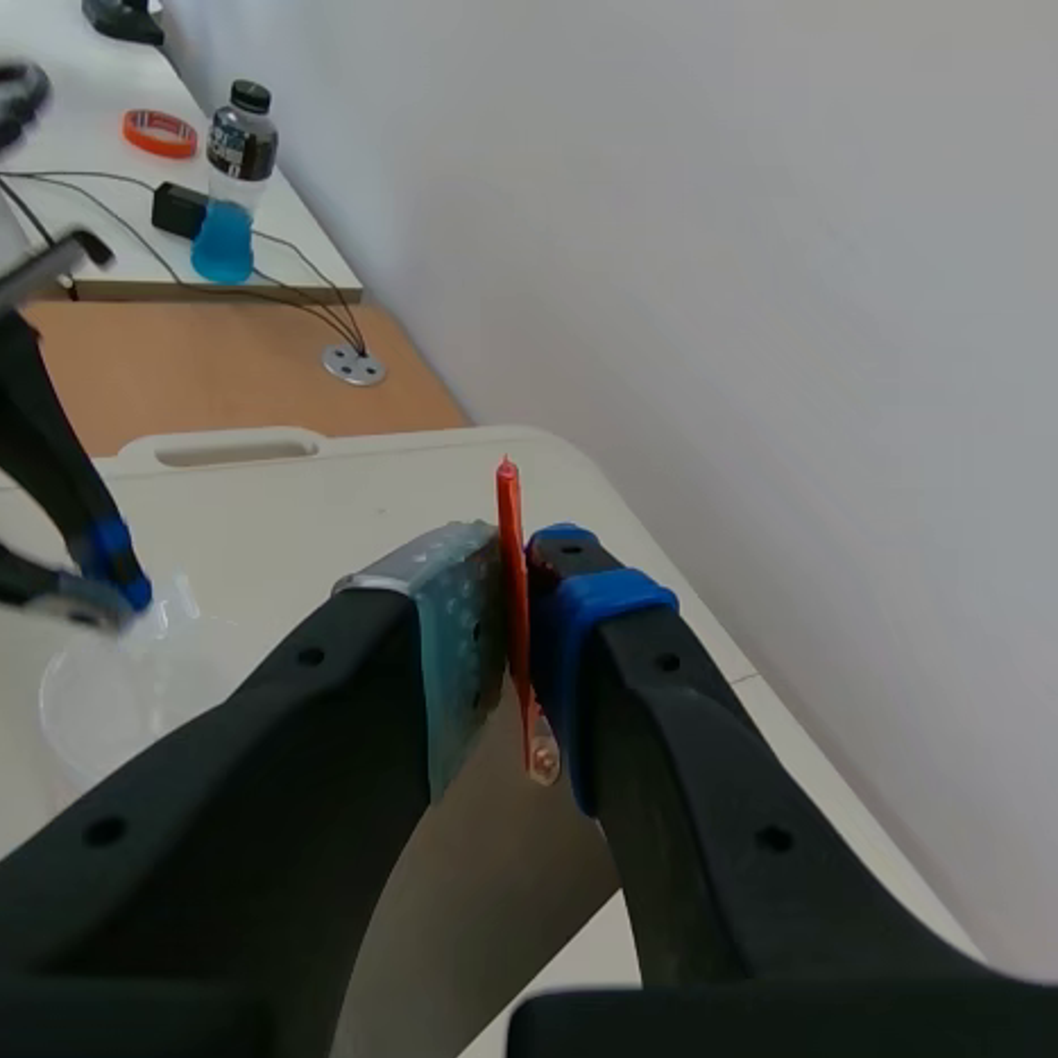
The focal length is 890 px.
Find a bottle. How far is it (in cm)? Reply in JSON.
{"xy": [243, 134], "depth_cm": 92.0}
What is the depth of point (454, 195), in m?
1.004
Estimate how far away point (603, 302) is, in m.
0.870
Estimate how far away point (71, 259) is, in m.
0.266
